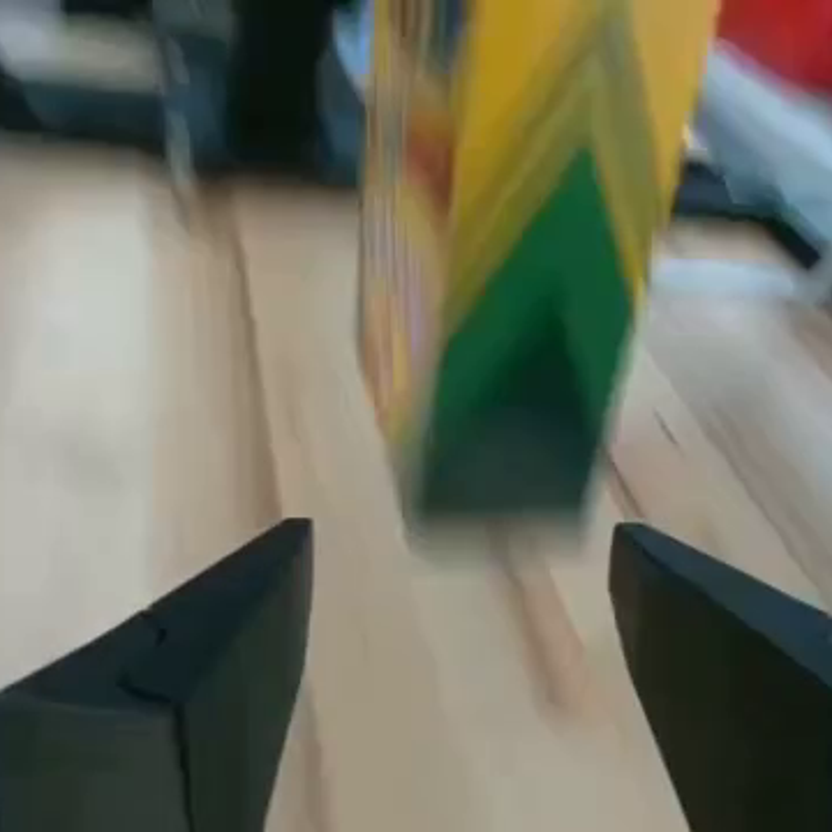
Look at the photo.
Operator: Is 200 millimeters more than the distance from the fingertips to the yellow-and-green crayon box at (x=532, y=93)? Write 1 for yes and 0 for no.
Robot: 1
